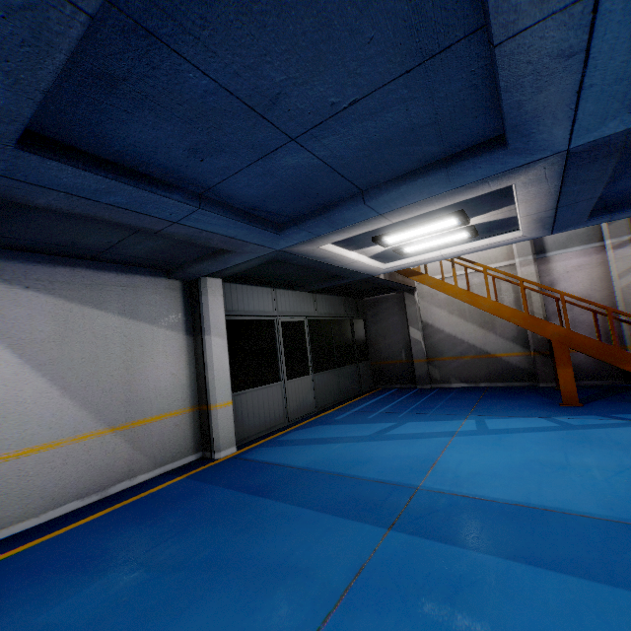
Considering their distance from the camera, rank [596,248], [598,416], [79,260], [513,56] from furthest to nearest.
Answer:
[596,248], [598,416], [79,260], [513,56]

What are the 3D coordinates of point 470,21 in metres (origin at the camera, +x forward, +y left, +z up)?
(1.95, -0.96, 1.82)

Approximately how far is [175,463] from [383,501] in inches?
166

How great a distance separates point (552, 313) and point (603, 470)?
699 cm

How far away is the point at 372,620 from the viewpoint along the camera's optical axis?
2.37m

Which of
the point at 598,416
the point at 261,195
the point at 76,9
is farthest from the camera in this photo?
the point at 598,416

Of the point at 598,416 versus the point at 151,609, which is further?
the point at 598,416

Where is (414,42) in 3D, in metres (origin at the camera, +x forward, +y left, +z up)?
(2.05, -0.64, 1.77)

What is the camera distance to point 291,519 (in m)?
3.89

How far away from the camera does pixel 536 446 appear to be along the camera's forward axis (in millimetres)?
5273

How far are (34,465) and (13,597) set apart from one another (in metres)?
1.93

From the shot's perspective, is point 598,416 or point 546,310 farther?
point 546,310

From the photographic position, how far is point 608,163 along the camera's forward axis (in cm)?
367

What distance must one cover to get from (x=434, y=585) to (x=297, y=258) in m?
5.08

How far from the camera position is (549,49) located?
6.63 ft

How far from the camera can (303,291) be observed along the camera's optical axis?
32.8ft

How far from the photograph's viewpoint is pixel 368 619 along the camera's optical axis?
2377 mm

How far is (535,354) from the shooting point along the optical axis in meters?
9.92

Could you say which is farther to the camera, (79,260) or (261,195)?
(79,260)

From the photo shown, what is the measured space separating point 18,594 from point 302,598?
2860 mm

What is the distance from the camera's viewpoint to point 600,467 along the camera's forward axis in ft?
14.1

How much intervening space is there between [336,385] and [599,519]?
314 inches

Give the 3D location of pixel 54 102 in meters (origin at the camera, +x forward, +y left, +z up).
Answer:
(2.19, 1.81, 1.48)
